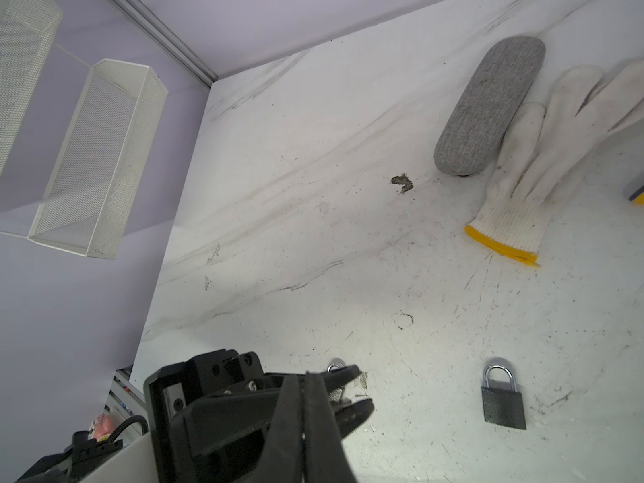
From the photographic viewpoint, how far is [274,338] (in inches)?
16.49

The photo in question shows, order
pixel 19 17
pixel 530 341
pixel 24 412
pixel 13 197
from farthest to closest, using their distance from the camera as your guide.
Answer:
pixel 24 412 > pixel 13 197 > pixel 19 17 > pixel 530 341

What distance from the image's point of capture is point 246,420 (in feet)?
0.399

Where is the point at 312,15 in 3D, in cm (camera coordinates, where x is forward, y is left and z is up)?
(50.4, 1.9, 40.2)

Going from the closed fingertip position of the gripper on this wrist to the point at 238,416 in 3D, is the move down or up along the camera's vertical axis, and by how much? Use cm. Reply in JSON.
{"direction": "down", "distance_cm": 2.6}

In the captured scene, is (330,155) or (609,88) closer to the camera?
(609,88)

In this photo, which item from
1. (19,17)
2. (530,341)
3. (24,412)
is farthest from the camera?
(24,412)

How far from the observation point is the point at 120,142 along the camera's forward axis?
509 millimetres

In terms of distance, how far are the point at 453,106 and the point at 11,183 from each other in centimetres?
70.1

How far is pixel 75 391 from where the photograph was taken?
53.7 cm

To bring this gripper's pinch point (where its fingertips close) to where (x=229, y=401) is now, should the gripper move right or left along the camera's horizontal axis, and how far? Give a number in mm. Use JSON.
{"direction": "left", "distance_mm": 34}

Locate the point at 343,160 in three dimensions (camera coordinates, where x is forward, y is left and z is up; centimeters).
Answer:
(43.2, -3.3, 12.1)

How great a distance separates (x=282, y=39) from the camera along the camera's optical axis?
56.4 centimetres

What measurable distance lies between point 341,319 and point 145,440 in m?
0.270

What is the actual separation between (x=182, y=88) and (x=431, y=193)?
2.137 ft

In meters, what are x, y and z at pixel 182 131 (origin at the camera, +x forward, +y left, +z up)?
(0.662, 0.360, 0.266)

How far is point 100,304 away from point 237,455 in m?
0.605

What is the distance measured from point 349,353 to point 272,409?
25.3cm

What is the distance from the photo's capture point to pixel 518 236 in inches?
11.71

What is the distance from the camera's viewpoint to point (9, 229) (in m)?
0.417

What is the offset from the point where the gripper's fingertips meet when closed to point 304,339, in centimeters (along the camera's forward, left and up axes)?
(30.0, 1.9, -8.5)

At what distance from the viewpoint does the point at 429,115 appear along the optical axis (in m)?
0.383

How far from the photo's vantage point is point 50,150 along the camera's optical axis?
0.445 meters

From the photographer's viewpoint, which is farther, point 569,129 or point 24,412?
point 24,412

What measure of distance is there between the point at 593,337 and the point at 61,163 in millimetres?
764

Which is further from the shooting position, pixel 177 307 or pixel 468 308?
pixel 177 307

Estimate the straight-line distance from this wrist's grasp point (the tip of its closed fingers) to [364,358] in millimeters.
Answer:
278
